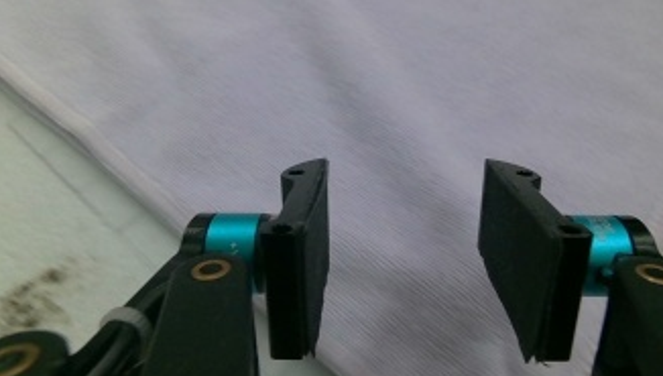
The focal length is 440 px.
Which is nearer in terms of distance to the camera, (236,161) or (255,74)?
(236,161)

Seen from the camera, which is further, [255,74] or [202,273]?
[255,74]

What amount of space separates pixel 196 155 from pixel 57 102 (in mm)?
64

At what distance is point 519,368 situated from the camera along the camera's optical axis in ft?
0.398

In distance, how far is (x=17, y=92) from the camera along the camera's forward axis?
0.183 metres

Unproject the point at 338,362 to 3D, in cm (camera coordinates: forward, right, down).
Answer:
(12.4, 0.2, 4.9)

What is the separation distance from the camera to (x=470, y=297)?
0.133m

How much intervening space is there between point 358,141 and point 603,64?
121mm

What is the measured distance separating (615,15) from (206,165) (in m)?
0.209

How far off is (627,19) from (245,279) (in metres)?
0.235

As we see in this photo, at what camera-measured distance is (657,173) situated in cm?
15.6

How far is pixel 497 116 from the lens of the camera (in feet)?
0.566

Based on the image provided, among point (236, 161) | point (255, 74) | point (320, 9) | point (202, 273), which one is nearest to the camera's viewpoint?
point (202, 273)

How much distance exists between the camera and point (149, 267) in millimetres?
141

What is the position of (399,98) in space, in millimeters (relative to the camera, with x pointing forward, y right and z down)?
(179, 28, -37)

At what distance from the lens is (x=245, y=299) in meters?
0.063

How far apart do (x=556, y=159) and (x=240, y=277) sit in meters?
0.138

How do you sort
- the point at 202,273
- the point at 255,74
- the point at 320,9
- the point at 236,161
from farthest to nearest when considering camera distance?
the point at 320,9 > the point at 255,74 > the point at 236,161 > the point at 202,273

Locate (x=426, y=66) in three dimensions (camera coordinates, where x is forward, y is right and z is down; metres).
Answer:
(0.189, 0.042, -0.053)

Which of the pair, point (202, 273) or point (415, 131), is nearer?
point (202, 273)

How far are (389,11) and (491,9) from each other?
0.168ft

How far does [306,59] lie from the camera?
19.2 centimetres

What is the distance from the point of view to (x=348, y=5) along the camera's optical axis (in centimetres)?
21.3
